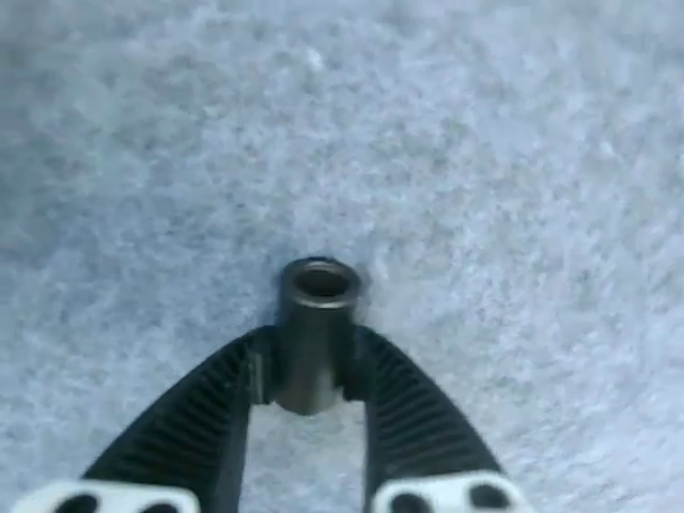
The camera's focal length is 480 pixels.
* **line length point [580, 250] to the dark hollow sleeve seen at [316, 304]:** 0.063 meters.
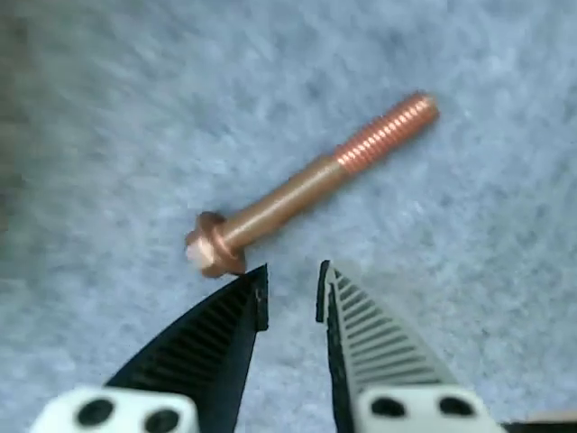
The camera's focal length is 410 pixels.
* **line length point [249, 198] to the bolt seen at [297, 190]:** 0.015 meters.
